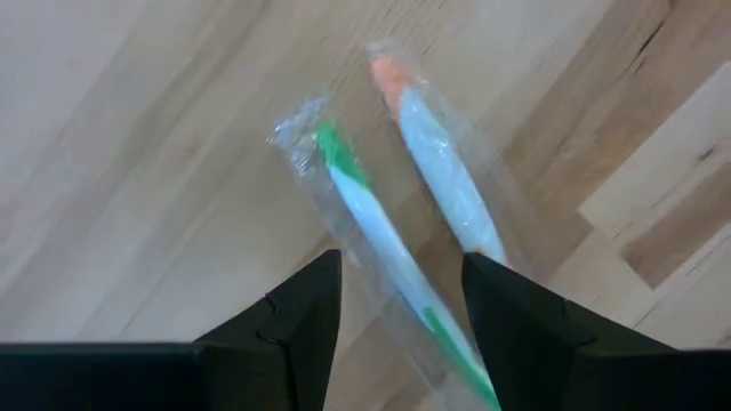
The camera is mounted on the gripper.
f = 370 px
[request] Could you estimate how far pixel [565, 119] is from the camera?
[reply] 0.110 m
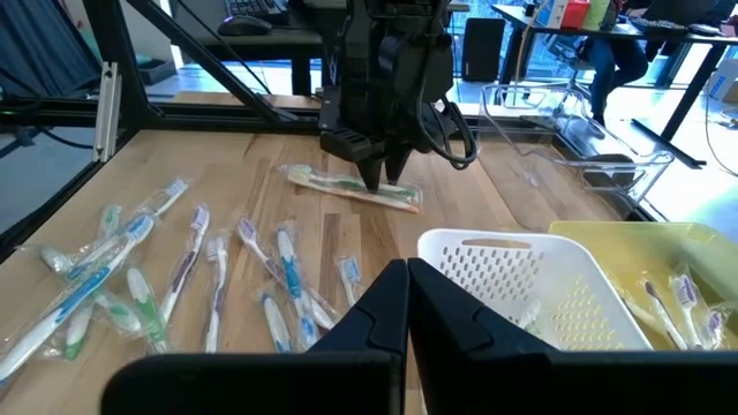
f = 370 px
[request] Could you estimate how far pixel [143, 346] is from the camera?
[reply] 0.303 m
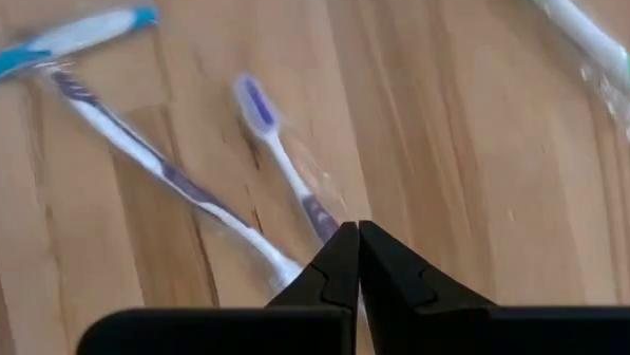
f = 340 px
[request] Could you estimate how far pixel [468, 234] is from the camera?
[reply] 0.155 m
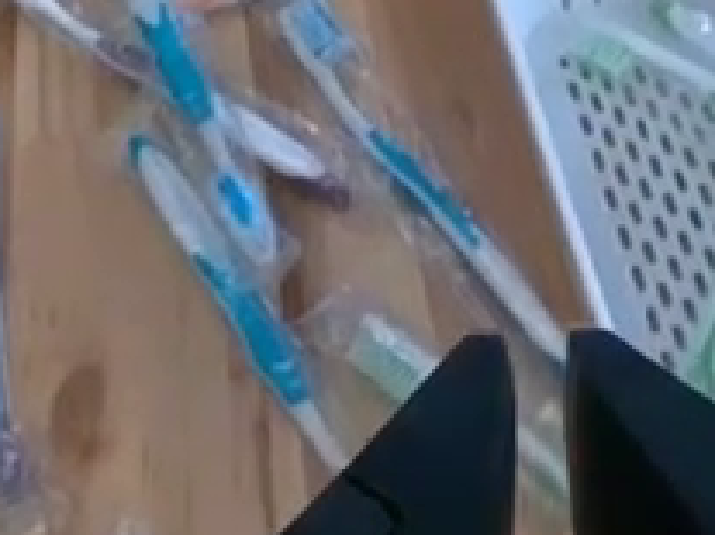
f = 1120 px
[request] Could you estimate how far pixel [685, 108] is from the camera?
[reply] 0.340 m
